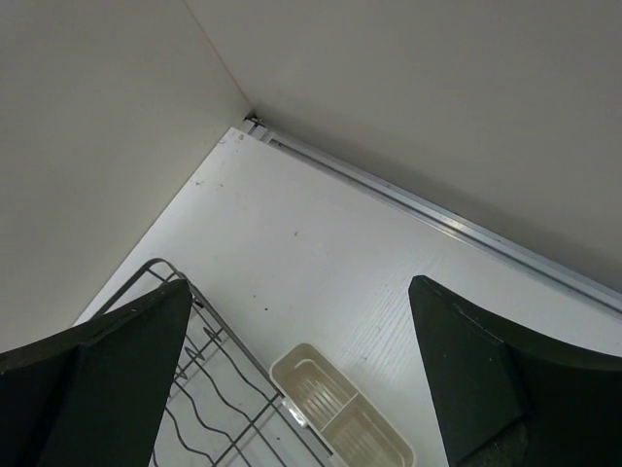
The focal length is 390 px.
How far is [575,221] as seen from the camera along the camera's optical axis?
373 mm

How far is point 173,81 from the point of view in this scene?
518 mm

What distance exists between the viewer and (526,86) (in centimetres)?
28.2

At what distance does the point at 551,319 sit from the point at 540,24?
292 mm

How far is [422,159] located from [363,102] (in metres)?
0.10

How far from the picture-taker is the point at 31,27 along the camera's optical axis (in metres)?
0.38

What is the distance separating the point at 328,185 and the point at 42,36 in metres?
0.36

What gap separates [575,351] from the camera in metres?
0.08

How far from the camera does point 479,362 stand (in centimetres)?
8.8

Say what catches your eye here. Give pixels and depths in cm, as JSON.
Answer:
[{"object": "cup", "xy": [340, 418], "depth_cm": 32.0}]

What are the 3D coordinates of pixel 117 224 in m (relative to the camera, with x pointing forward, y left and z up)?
(0.556, 0.285, 0.018)

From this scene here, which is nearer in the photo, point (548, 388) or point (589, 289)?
point (548, 388)

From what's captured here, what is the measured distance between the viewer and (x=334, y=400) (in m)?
0.32

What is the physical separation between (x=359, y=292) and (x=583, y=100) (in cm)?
29.2

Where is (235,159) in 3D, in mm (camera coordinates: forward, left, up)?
(608, 122, 122)

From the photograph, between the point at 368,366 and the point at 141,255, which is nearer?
the point at 368,366

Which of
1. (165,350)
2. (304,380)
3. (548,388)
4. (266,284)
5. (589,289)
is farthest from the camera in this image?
(266,284)

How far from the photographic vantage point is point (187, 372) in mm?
489
